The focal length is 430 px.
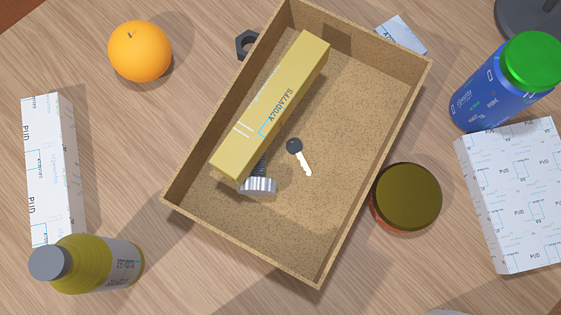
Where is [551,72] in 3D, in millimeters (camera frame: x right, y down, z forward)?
(270, -85, 432)

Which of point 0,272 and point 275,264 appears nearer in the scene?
point 275,264

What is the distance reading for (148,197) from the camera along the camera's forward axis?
21.77 inches

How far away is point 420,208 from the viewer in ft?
1.687

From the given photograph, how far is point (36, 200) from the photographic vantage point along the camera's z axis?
50.9 cm

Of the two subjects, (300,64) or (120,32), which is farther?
(120,32)

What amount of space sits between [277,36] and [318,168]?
188mm

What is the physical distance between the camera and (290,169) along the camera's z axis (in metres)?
0.559

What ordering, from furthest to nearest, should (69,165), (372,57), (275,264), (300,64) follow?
(372,57), (69,165), (300,64), (275,264)

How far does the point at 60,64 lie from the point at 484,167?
1.891 feet

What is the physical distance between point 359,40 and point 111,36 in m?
0.311

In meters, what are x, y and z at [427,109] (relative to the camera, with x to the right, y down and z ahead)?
(0.198, -0.065, 0.582)

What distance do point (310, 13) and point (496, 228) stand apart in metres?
0.347

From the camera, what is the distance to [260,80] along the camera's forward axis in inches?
23.21

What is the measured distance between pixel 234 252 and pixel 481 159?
32.5 cm

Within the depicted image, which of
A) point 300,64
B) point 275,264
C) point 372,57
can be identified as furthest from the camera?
point 372,57

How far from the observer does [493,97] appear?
18.69 inches

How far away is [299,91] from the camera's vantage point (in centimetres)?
50.1

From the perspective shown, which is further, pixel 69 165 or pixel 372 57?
pixel 372 57

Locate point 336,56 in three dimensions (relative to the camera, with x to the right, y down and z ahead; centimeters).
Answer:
(7.7, -14.0, 59.8)

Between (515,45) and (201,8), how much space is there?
407mm

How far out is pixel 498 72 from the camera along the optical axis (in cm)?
45.2

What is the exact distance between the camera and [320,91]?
586mm
